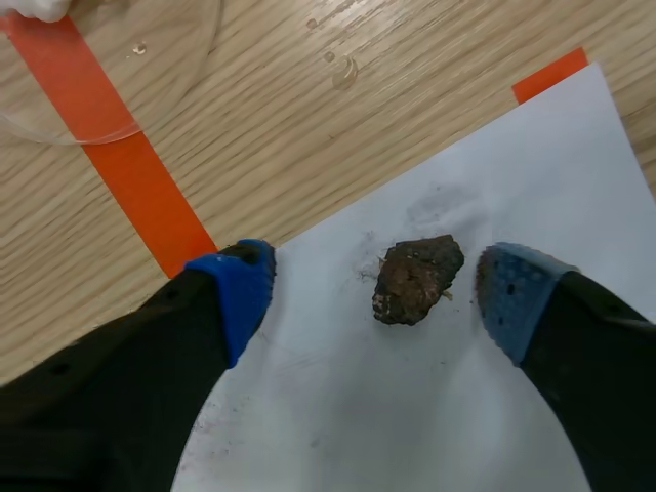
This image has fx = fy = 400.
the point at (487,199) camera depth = 4.5 inches
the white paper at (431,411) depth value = 5.0 inches
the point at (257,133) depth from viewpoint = 4.6 inches
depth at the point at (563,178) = 4.3 inches
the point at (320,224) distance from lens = 4.7 inches
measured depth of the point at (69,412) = 2.4 inches
